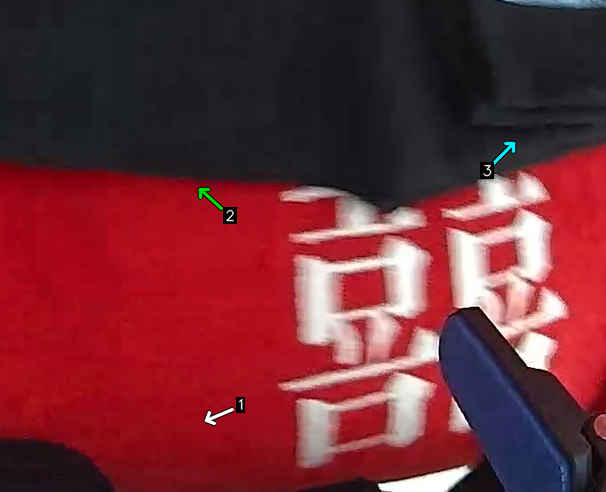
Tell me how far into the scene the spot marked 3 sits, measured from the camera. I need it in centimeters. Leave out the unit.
33.9
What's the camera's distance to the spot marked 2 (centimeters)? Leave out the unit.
31.2
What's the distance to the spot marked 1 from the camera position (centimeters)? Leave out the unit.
32.1
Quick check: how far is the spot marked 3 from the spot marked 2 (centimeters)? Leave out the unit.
20.3
